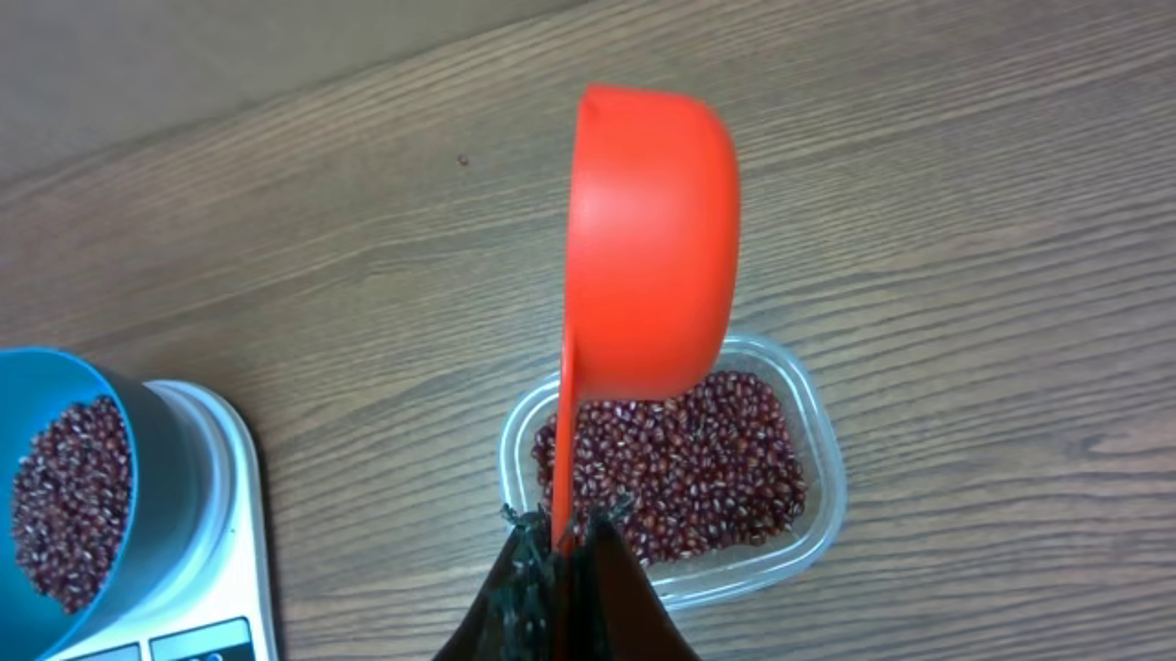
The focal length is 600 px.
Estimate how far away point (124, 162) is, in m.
0.479
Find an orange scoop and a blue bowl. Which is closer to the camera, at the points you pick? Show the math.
Orange scoop: pixel (655, 168), depth ≈ 8.9 cm
Blue bowl: pixel (50, 379), depth ≈ 34.9 cm
Comparison: 8.9 < 34.9
Answer: orange scoop
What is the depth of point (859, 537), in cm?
32.3
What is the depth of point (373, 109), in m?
0.446
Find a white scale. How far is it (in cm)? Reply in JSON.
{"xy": [203, 621], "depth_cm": 35.4}
